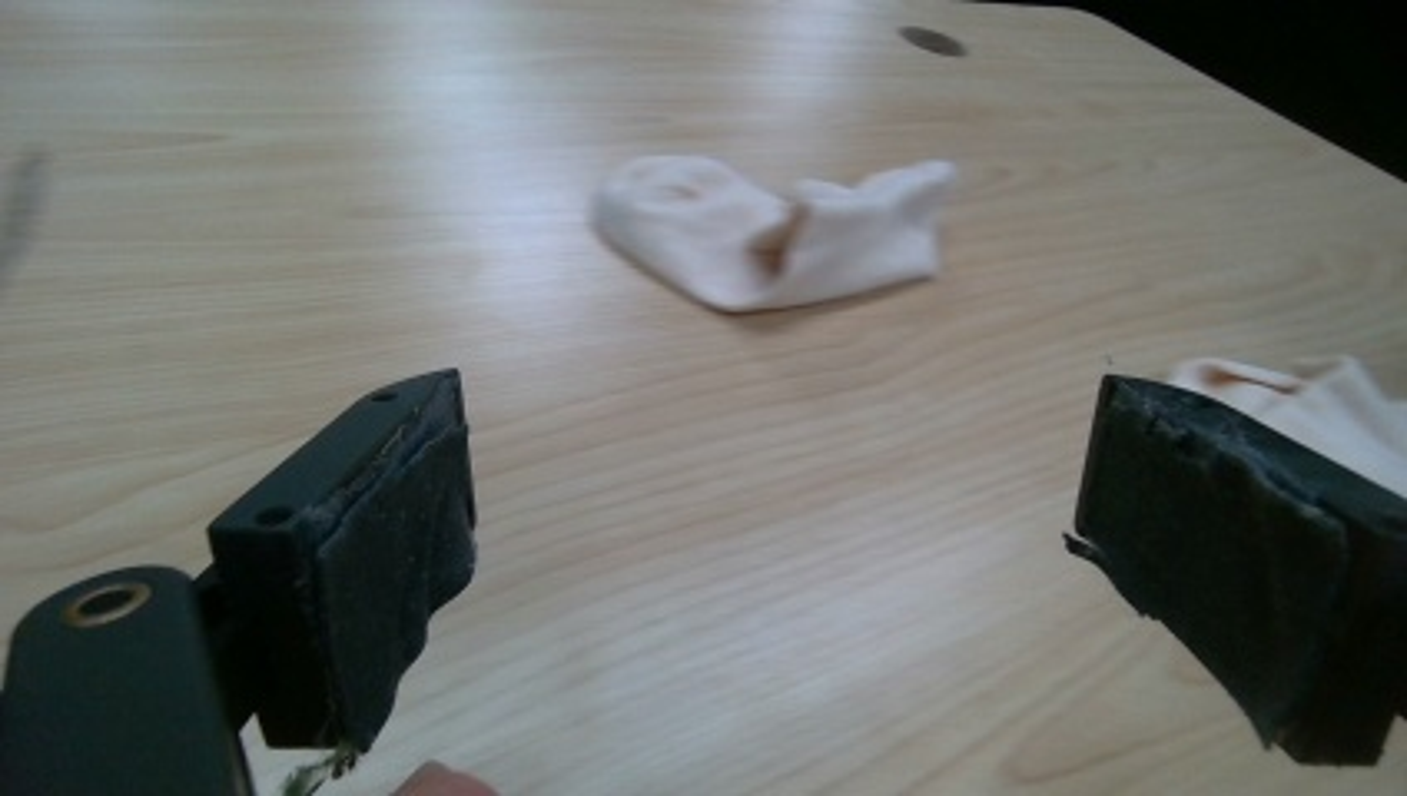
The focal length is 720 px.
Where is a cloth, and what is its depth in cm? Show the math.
Location: (754, 250)
Endpoints: (598, 230), (936, 239)
Size in pixels = √((936 − 598)² + (239 − 230)²) = 338 px
Physical size ≈ 12.9 cm
Depth = focal length × physical size ÷ size in pixels = 720 × 12.9 ÷ 338 = 27.5 cm
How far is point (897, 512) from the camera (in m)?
0.19
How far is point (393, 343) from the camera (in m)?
0.20
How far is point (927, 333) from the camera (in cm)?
25.4
